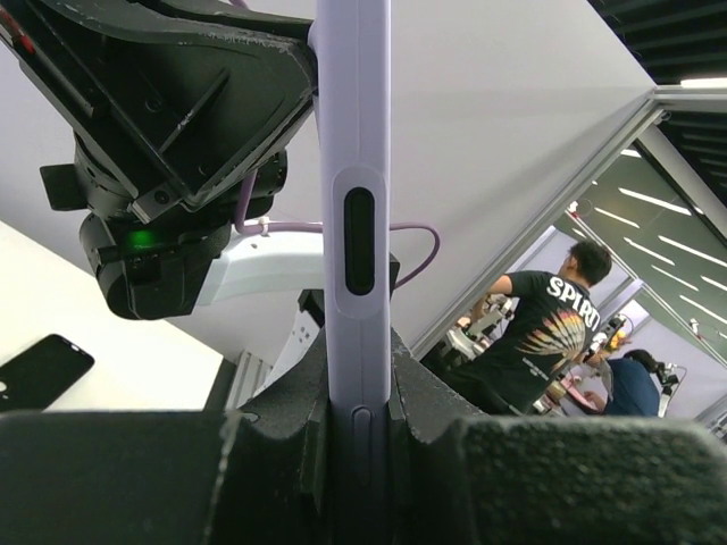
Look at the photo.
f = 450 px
**Quick one: depth of the surface at (519, 320)? Report lengths in mm.**
It's about 2010 millimetres away.

**Estimate depth: the surface at (427, 291). Report lengths in mm.**
I'd estimate 926 millimetres.

**Looking at this photo, what's the depth of the surface at (205, 159)? Report lengths in mm.**
Close to 171 millimetres.

**From where the camera stands, is the surface at (638, 194) or the surface at (341, 51) closer?**
The surface at (341, 51) is in front.

**Looking at this photo, what's the depth of the surface at (676, 218)? Report lengths in mm.**
Maybe 3851 millimetres.

